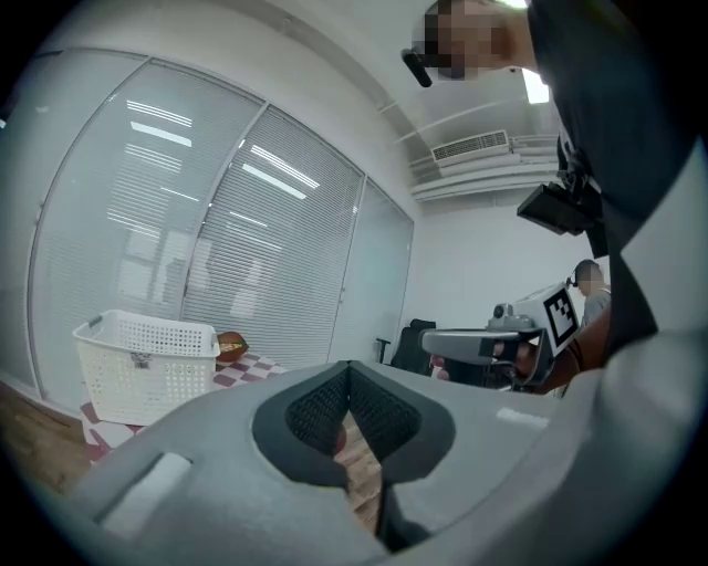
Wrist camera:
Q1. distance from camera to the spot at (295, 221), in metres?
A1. I'd say 1.115 metres.

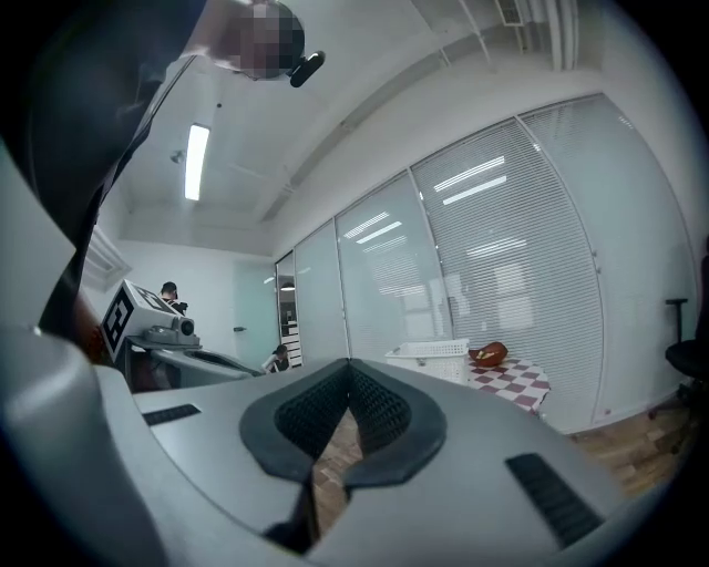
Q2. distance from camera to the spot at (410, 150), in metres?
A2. I'd say 1.401 metres.

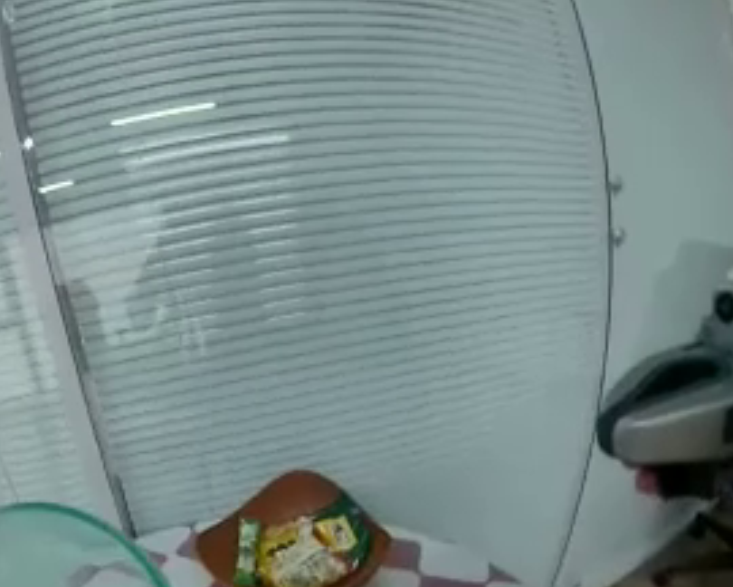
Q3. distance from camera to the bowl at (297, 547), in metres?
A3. I'd say 0.463 metres.

